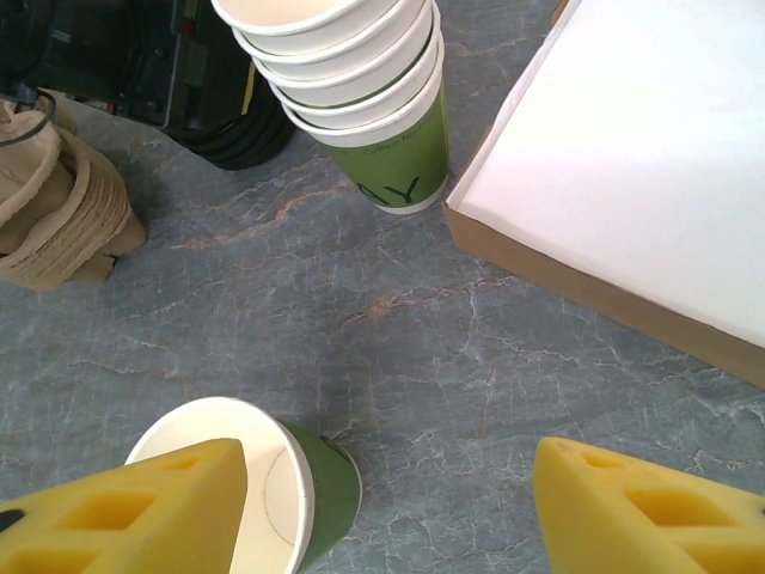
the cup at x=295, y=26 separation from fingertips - 15.0 cm
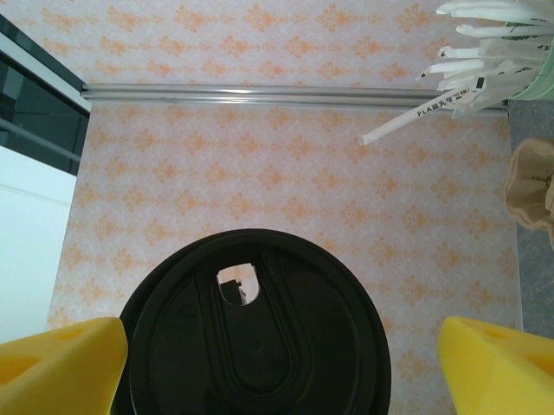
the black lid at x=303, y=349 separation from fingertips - 0.8 cm
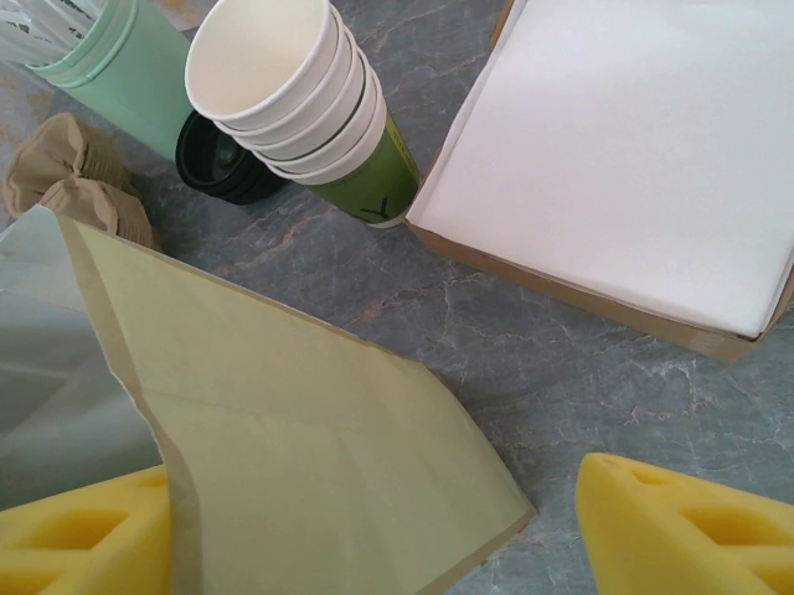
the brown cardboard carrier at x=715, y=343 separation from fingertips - 22.9 cm
